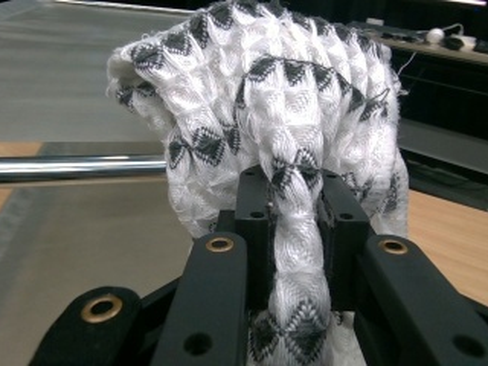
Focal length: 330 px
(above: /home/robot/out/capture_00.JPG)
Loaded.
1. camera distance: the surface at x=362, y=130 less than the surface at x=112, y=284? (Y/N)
Y
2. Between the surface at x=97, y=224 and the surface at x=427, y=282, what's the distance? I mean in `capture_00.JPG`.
The straight-line distance between the surface at x=97, y=224 and the surface at x=427, y=282 is 36.7 cm.
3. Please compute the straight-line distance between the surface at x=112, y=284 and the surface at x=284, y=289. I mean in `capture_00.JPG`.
From the surface at x=112, y=284 to the surface at x=284, y=289 it is 27.0 cm.
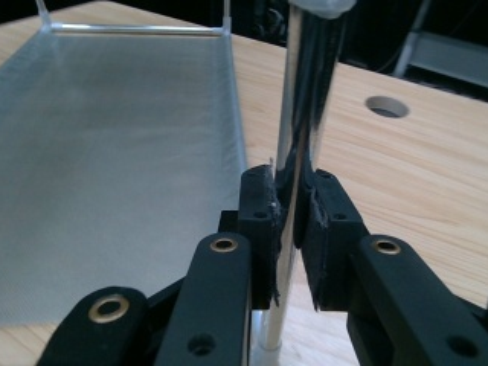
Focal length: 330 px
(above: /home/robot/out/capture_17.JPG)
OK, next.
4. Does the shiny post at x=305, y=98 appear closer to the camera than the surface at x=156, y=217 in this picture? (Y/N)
Y
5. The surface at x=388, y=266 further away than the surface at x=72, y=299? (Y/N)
N
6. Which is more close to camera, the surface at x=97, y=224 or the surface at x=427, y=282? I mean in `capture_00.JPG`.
The surface at x=97, y=224 and the surface at x=427, y=282 differ in depth, and the closer of them is the surface at x=427, y=282.
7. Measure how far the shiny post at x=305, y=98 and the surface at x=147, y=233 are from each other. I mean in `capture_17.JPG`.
The 3D distance between the shiny post at x=305, y=98 and the surface at x=147, y=233 comes to 18.5 cm.
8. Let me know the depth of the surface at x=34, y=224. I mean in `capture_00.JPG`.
Measured from the camera, the surface at x=34, y=224 is 36.3 cm away.
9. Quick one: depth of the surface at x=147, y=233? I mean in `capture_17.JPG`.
The camera is separated from the surface at x=147, y=233 by 22.9 cm.
